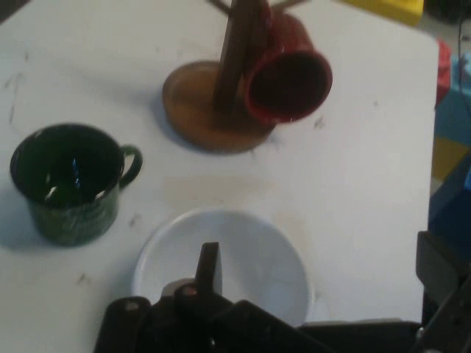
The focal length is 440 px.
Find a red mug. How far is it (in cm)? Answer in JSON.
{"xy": [287, 75], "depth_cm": 54.1}
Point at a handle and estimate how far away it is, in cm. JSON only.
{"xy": [129, 150], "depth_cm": 42.2}
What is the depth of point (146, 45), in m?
0.61
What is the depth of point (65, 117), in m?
0.50
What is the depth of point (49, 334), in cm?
36.4
